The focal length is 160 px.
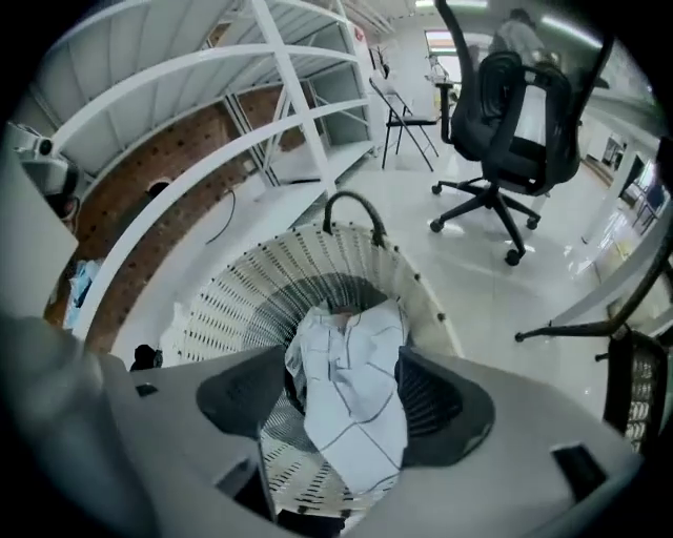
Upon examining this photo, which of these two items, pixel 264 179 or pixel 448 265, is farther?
pixel 264 179

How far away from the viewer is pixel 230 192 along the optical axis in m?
1.024

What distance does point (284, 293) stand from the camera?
1.258ft

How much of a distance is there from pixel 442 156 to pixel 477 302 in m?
1.522

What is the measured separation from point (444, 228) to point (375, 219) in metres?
0.707

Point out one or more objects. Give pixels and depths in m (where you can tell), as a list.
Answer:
- basket [243, 283]: 0.327 m
- office chair [510, 126]
- checked cloth [352, 405]

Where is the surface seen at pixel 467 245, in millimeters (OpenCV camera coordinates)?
(585, -107, 599)

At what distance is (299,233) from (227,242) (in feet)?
2.668

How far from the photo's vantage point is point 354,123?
1.303 meters

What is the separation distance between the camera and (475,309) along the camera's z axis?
17.75 inches

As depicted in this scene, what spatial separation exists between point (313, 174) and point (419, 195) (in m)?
0.787

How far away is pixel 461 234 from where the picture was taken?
0.641 m

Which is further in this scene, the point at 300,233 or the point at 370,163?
the point at 370,163

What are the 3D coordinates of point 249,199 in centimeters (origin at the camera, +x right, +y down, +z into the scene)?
(-74.1, -58.9, 117.8)

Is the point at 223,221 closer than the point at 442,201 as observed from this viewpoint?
No

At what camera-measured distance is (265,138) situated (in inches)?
21.30

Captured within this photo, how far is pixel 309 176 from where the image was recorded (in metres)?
1.141

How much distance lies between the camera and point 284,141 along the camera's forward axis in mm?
1273
